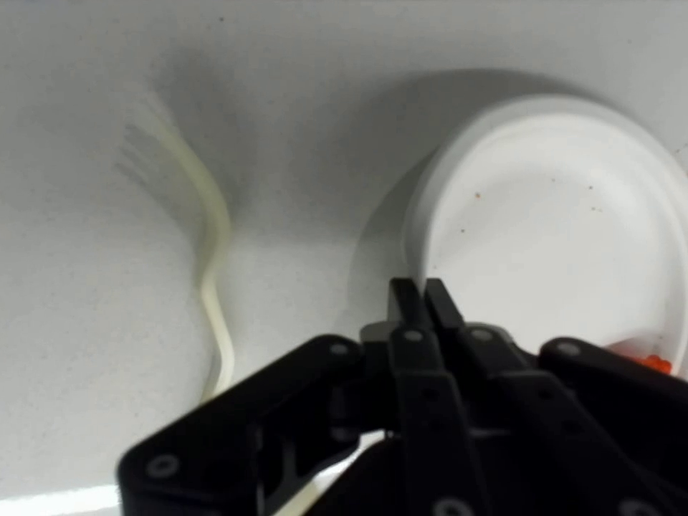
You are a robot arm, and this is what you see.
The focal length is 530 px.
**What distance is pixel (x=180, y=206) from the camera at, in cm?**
The camera is 17.6cm from pixel (x=180, y=206).

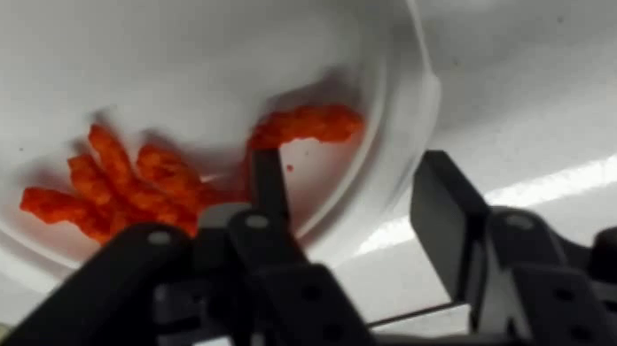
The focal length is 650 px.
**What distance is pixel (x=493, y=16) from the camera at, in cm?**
The camera is 16.7cm from pixel (x=493, y=16).

